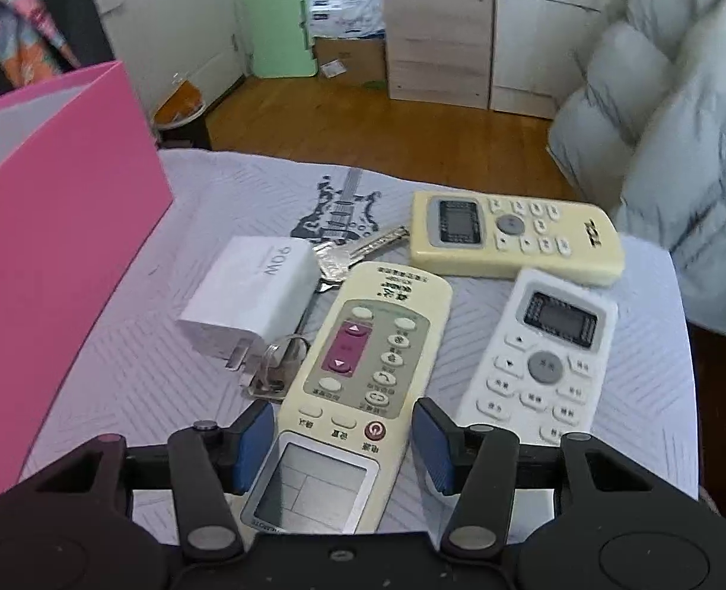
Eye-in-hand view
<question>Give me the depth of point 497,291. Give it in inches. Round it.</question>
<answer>~9 inches.</answer>
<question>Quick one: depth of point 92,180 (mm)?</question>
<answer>~199 millimetres.</answer>
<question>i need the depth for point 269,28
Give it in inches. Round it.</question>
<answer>~77 inches.</answer>
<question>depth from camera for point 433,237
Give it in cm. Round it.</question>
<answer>~22 centimetres.</answer>
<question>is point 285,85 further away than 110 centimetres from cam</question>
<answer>Yep.</answer>
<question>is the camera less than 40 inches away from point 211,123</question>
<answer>Nope.</answer>
